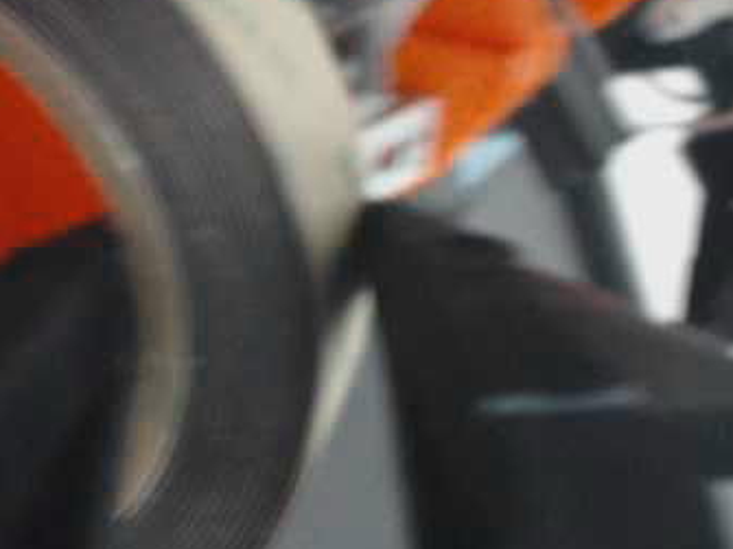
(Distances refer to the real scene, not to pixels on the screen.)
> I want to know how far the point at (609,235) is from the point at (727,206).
About 52.3 centimetres
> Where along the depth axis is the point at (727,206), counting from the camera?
About 38.5 centimetres
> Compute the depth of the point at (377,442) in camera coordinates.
About 71.6 centimetres
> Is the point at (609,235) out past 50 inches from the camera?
Nope
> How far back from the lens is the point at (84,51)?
About 12.5 centimetres
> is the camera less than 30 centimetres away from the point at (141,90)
Yep
